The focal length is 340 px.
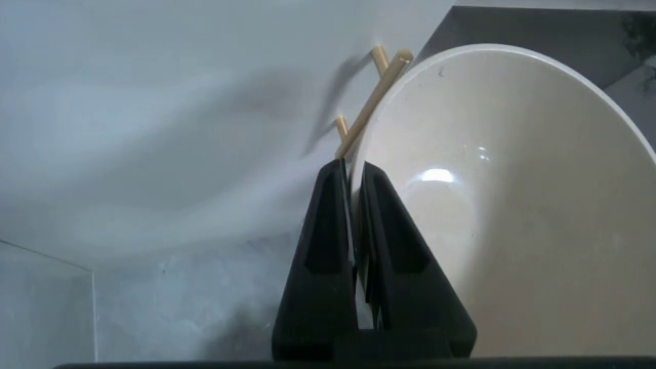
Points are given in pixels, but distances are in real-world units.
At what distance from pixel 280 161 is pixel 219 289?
50.8cm

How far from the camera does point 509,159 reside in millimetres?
179

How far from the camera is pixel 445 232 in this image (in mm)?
177

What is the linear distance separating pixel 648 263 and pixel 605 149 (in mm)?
54

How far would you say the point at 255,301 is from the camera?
77.4 cm

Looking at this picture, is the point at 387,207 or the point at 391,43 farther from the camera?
the point at 391,43

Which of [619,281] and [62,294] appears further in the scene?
[62,294]

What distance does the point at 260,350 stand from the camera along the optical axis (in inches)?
29.57

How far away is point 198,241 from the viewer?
61.4cm

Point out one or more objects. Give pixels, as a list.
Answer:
- wooden handle (371, 104)

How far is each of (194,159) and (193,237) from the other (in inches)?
12.12

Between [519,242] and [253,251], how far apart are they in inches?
27.49

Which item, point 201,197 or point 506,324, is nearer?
point 506,324

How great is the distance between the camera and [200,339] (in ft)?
2.36

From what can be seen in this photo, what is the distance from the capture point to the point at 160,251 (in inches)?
23.94

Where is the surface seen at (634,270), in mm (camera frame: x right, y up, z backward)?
(136, -36, -145)

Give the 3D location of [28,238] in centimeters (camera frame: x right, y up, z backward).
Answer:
(-34.1, -5.7, -37.9)

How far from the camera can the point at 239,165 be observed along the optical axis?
0.34 metres
